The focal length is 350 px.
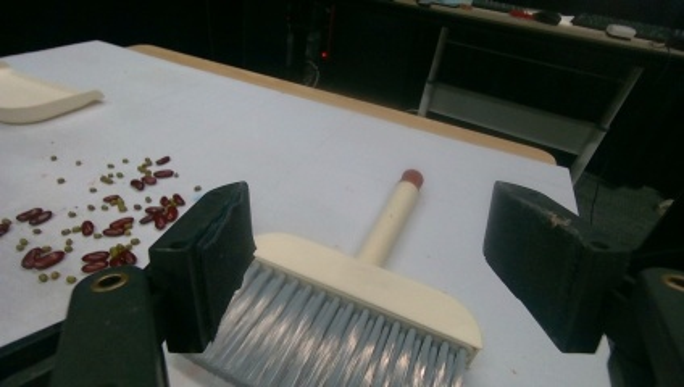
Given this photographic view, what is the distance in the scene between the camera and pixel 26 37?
1106 mm

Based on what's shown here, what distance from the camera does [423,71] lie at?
1.718 m

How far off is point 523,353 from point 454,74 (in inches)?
65.00

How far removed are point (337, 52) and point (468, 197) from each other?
6.222 ft

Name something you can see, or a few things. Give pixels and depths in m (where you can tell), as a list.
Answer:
- brush (355, 297): 0.214 m
- dustpan (37, 97)

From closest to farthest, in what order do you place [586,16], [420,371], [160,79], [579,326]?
[579,326] < [420,371] < [160,79] < [586,16]

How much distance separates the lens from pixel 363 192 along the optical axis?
0.344 metres

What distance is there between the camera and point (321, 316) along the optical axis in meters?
0.209

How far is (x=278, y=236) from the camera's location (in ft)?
0.812

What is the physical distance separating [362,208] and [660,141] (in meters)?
1.957

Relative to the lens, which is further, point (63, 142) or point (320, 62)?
point (320, 62)

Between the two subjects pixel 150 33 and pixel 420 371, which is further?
pixel 150 33

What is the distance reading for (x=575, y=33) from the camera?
41.52 inches

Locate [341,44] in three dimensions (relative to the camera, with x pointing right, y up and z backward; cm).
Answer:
(-0.1, 86.1, -202.3)

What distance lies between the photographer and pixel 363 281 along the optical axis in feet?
0.736

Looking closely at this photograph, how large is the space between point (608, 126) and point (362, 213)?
5.382 feet

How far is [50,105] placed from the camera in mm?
384

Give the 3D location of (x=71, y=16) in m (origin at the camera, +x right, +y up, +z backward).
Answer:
(-0.935, 0.612, -1.208)
